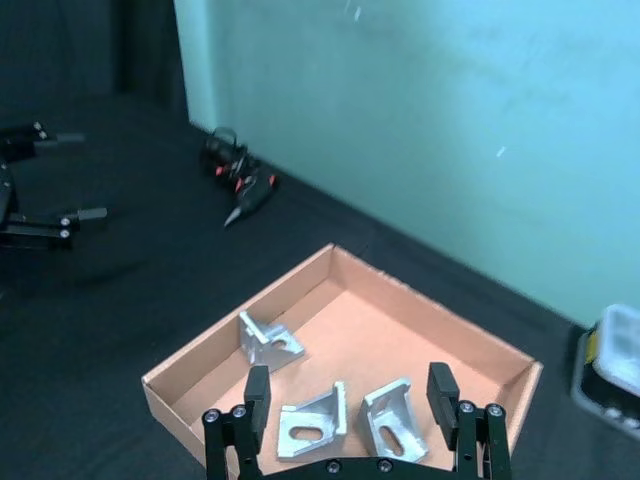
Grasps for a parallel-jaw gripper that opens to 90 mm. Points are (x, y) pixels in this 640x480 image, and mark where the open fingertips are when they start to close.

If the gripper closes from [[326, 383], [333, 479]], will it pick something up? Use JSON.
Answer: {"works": true}

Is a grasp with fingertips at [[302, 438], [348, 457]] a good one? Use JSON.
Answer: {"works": true}

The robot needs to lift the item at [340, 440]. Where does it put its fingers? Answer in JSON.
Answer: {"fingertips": [[318, 386], [337, 473]]}

